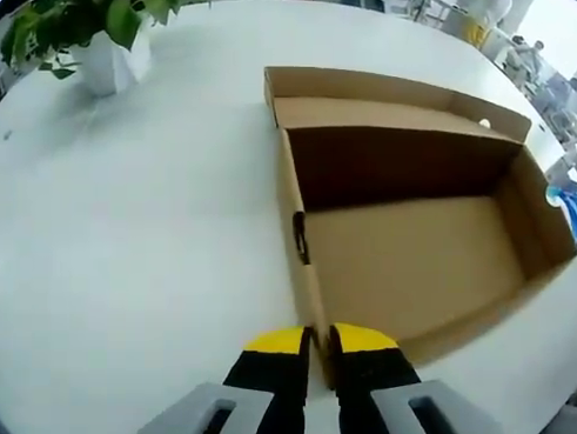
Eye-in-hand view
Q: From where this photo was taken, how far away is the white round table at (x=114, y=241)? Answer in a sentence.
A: Its depth is about 203 mm.
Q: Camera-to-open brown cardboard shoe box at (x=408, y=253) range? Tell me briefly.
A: Around 197 mm.
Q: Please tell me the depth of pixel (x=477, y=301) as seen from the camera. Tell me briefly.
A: Approximately 170 mm.
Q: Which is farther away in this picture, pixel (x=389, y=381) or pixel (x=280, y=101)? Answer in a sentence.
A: That would be pixel (x=280, y=101).
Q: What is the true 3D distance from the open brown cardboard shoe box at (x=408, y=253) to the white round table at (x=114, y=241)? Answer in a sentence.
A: I get 280 mm.
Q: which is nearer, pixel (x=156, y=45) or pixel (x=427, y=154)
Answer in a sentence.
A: That would be pixel (x=427, y=154).
